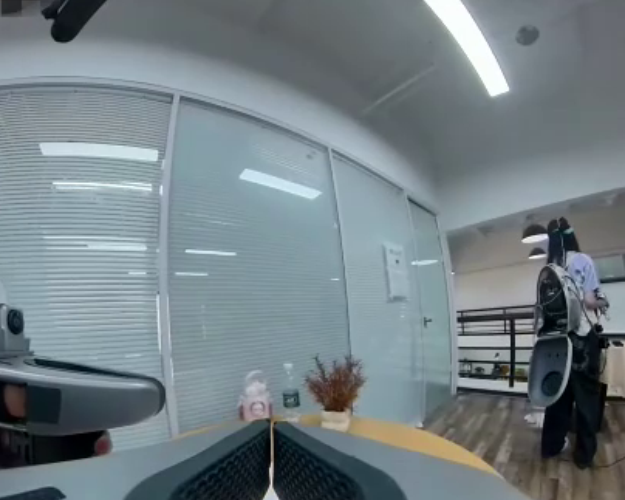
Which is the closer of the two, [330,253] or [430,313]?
[330,253]

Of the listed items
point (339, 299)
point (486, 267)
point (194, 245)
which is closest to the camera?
point (194, 245)

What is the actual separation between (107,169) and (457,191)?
142.32 inches

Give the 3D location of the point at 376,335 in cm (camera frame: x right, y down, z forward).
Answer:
(47.9, 59.6, 161.0)

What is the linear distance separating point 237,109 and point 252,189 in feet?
1.785

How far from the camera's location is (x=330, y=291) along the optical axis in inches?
55.20

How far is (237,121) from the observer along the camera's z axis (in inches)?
51.59

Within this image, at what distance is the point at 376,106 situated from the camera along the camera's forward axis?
216.5 centimetres

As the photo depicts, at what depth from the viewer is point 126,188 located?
0.828 m

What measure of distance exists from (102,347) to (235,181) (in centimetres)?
98.2

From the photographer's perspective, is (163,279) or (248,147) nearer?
(163,279)

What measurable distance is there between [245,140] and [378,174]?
1294mm

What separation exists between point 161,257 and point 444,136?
3.844 meters

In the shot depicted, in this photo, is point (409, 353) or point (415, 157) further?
point (415, 157)

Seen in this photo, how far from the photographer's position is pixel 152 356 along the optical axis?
2.316 ft

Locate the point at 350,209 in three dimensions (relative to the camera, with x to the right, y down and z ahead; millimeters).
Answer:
(277, -296, 1759)

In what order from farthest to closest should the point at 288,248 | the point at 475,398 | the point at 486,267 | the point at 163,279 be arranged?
the point at 486,267
the point at 475,398
the point at 288,248
the point at 163,279

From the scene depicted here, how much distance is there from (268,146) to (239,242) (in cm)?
68.0

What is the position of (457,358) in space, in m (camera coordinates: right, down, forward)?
(1.922, 1.289, 2.637)

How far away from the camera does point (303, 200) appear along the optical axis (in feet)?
4.801

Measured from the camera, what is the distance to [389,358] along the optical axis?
5.443 feet

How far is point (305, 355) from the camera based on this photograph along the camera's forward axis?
3.813 feet

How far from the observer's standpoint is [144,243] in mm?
820
